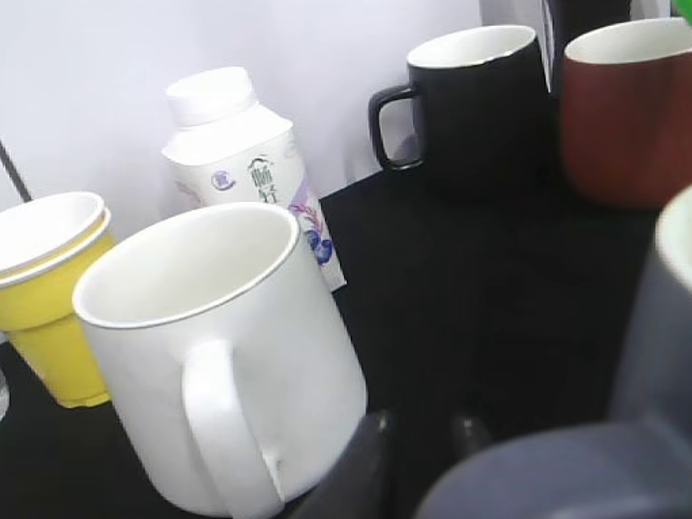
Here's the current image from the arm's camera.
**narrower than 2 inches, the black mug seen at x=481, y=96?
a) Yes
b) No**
b) No

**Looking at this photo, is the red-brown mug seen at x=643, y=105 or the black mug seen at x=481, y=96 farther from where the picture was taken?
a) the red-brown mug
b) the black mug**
b) the black mug

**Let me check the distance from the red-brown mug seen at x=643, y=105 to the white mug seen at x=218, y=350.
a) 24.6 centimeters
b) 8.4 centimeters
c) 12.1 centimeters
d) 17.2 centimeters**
a) 24.6 centimeters

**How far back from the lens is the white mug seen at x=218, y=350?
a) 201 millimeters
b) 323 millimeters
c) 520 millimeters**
a) 201 millimeters

